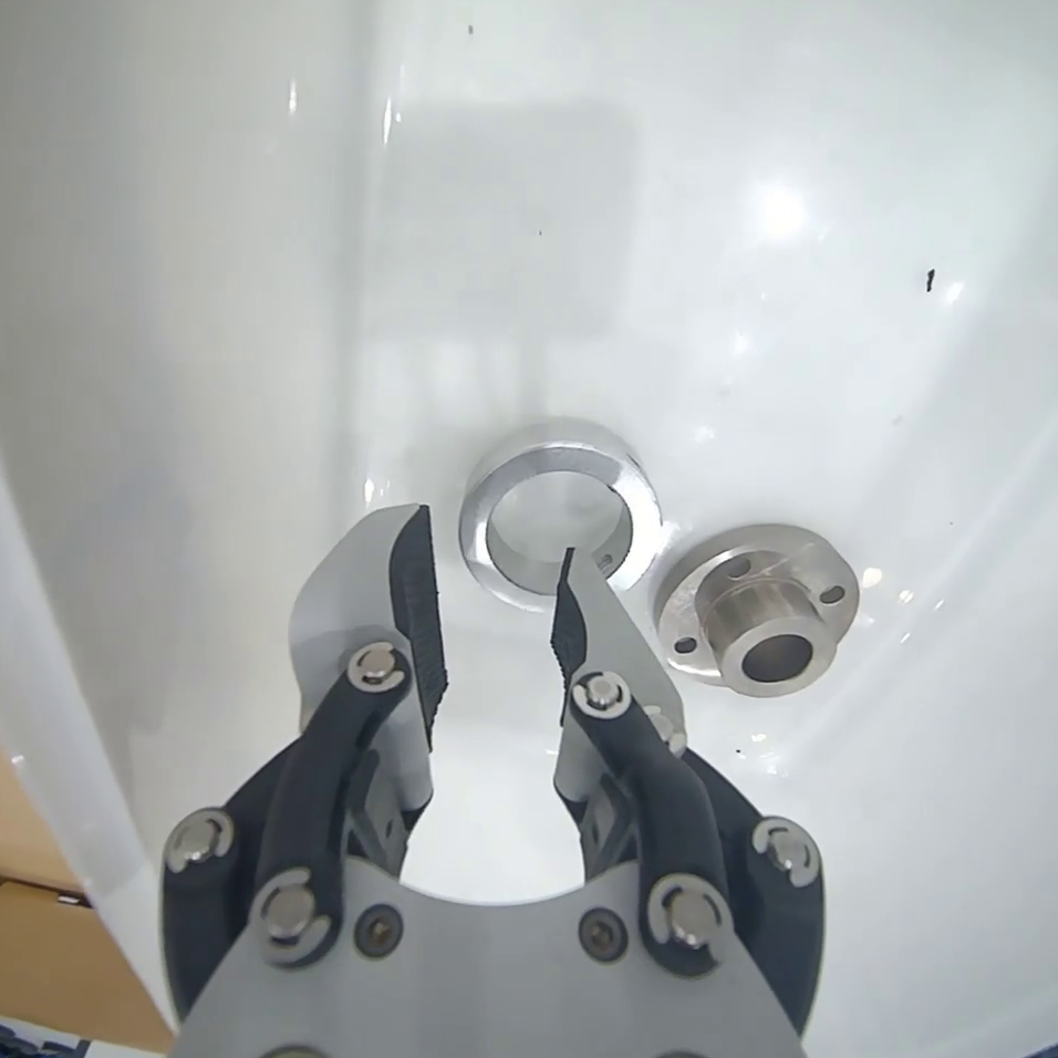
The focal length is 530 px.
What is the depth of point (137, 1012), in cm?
26.8
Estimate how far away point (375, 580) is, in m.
0.100
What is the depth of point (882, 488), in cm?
13.8
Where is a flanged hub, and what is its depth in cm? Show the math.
Location: (756, 624)
Endpoints: (717, 685), (789, 526)
Size in the image = sqrt((789 - 717)**2 + (685 - 526)**2) = 175 px
Actual size ~ 4.8 cm
Distance = focal length * actual size / size in the image = 530 * 4.8 / 175 = 14.5 cm
